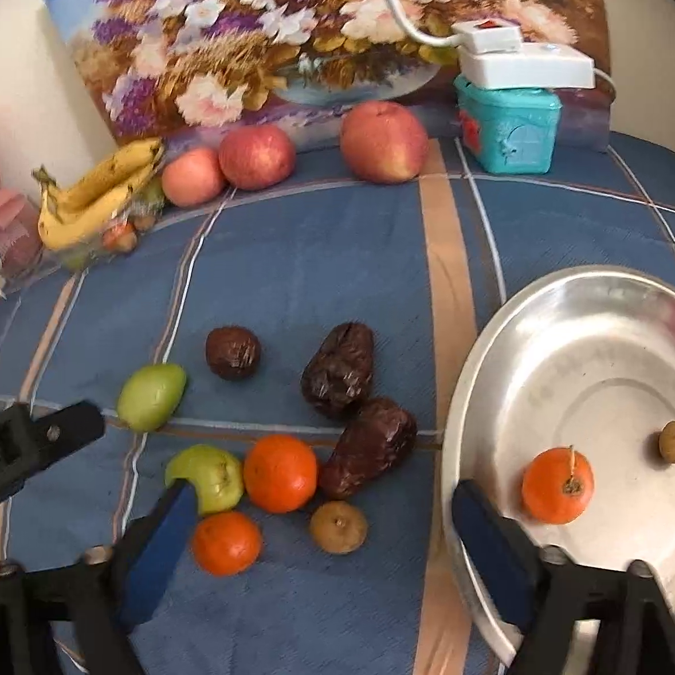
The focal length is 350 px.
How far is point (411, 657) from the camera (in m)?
0.13
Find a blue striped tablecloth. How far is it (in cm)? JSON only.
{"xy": [323, 269], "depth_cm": 23.0}
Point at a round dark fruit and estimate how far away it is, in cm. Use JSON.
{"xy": [232, 353], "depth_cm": 19.7}
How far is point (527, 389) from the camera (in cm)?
16.3
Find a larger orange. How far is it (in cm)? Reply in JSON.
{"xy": [280, 473], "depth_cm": 15.6}
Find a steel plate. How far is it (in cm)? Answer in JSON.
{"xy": [609, 314], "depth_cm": 15.4}
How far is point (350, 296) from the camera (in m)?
0.21
